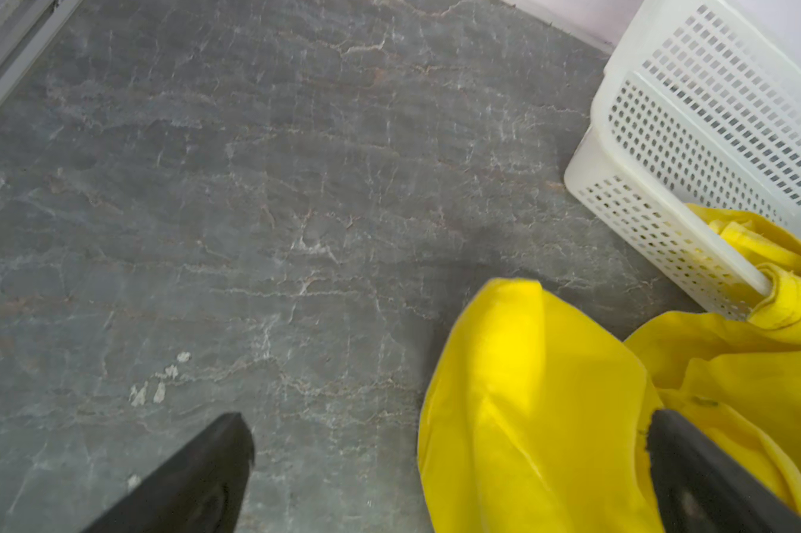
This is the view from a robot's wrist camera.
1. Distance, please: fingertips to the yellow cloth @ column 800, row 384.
12.2in
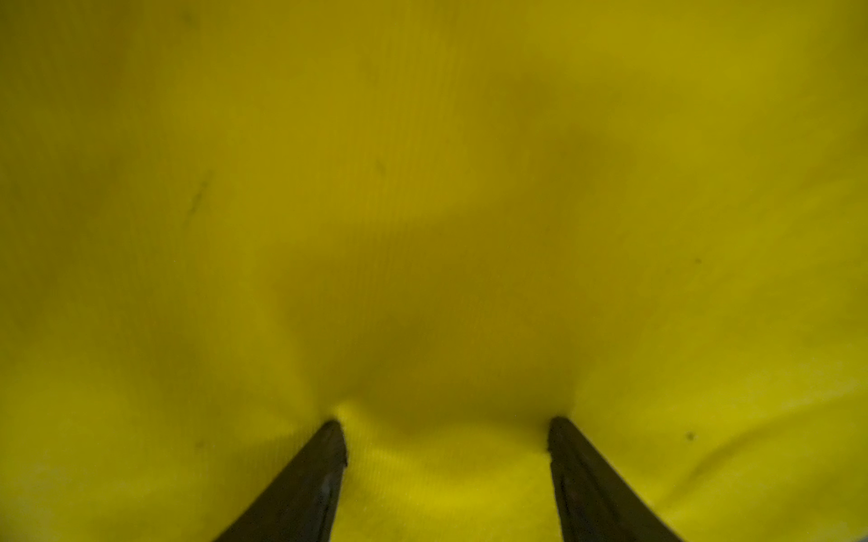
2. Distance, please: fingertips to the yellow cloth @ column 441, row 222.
2.5in
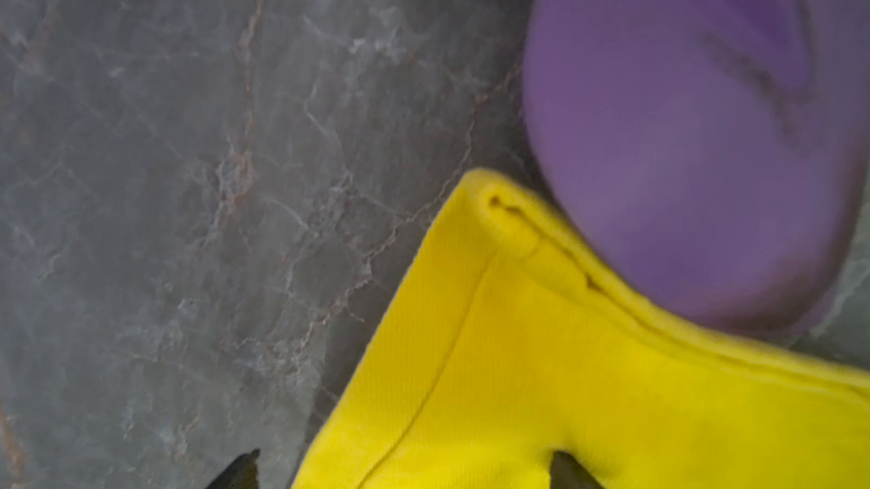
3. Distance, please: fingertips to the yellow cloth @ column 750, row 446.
3.6in
